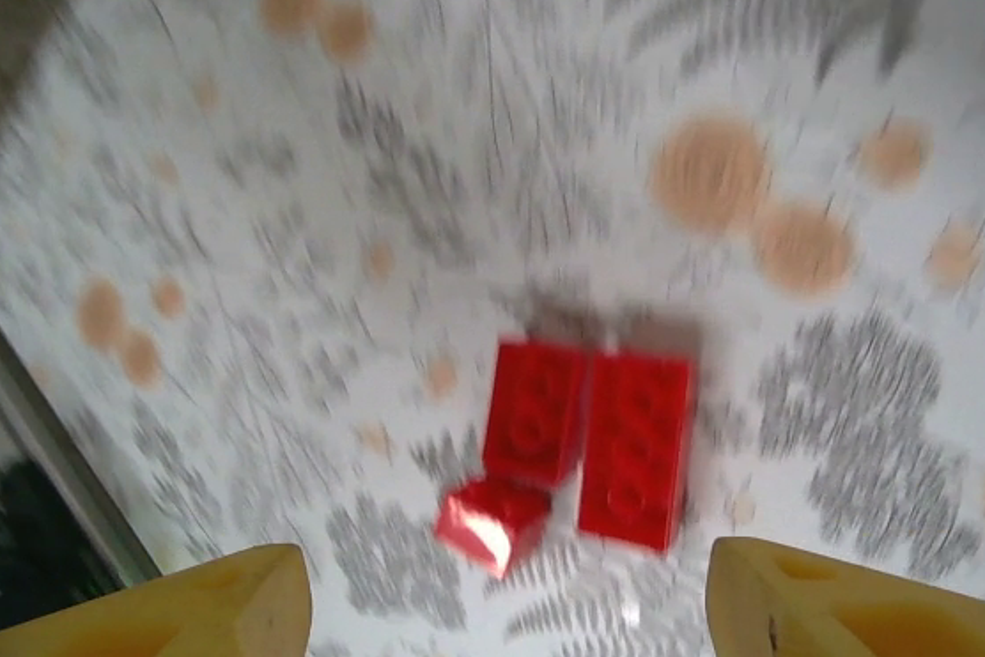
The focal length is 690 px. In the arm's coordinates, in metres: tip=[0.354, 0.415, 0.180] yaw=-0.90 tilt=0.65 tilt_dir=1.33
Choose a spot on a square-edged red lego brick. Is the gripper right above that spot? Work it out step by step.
Square-edged red lego brick: pixel (642, 399)
Spot straight below the gripper: (693, 437)
Gap right in the image ≈ -0.015 m
Gap up in the image ≈ 0.013 m
Image right, in the arm's axes = (cos(yaw), sin(yaw)) = (cos(-0.90), sin(-0.90)) = (0.622, -0.783)
Image up, in the arm's axes = (-sin(yaw), cos(yaw)) = (0.783, 0.622)
Move = gap right · image right + gap up · image up = -0.015 · (0.622, -0.783) + 0.013 · (0.783, 0.622) = (0.001, 0.020) m
Target = tip + move = (0.354, 0.415) + (0.001, 0.020) = (0.355, 0.435) m
Distance to move = √(0.001² + 0.020²) = 0.02002 m
Lined up (within 0.02 m)? 0.02002 ≥ 0.02, so no
